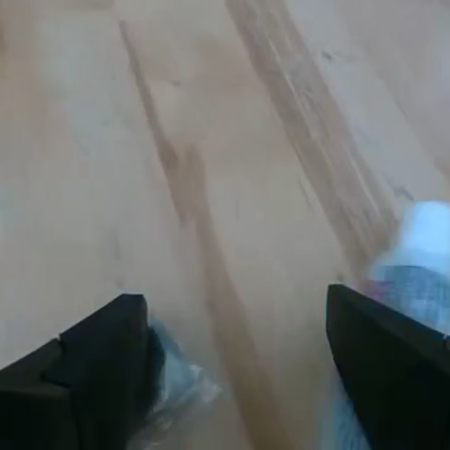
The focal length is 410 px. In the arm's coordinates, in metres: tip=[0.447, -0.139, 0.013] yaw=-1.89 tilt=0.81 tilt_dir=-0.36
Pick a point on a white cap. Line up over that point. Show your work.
White cap: at (435, 230)
Going straight down, the gripper lands at: (230, 310)
Error right in the picture: about 0.064 m
Error up in the picture: about 0.023 m
Picture right, in the arm's axes = (cos(yaw), sin(yaw)) = (cos(-1.89), sin(-1.89)) = (-0.314, -0.949)
Picture up, in the arm's axes = (-sin(yaw), cos(yaw)) = (0.949, -0.314)
Move = error right * picture right + error up * picture up = 0.064 * (-0.314, -0.949) + 0.023 * (0.949, -0.314) = (0.002, -0.068) m
Target = tip + move = (0.447, -0.139) + (0.002, -0.068) = (0.449, -0.207) m
Length of the move = sqrt(0.002^2 + (-0.068)^2) = 0.068 m
Lined up already (within 0.02 m)? 0.068 >= 0.02, so no
